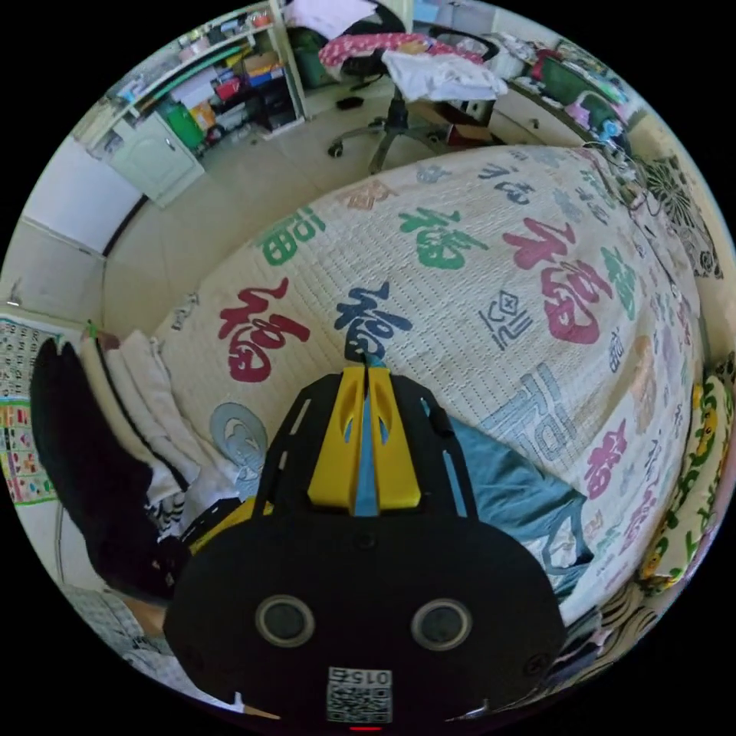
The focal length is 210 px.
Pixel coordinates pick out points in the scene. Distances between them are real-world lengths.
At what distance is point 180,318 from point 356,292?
30.6 centimetres

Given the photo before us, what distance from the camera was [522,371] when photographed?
10.04 inches

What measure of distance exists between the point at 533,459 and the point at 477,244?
33.3cm

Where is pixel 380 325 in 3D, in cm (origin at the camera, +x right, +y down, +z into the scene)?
(1.5, -6.1, 26.7)

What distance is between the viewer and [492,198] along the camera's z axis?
0.923 feet

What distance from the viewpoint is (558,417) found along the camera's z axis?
24.8 cm

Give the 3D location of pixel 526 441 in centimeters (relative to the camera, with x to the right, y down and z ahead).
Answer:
(22.5, 9.6, 24.9)

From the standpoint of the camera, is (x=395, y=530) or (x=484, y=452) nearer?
(x=395, y=530)

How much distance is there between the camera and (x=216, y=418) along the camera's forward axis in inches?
10.64

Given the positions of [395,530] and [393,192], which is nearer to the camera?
[395,530]

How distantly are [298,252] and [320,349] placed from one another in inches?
6.01

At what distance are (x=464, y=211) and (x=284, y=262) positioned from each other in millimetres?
305

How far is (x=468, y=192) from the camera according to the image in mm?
285

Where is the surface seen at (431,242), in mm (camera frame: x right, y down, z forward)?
(91, -189, 270)

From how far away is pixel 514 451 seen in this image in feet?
0.818

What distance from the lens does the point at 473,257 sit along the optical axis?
0.267m

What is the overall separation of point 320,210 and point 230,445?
1.267 feet

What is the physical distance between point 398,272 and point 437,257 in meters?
0.063

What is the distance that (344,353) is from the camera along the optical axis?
26.8 centimetres

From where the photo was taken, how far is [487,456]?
0.821ft

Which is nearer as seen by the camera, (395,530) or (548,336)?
(395,530)
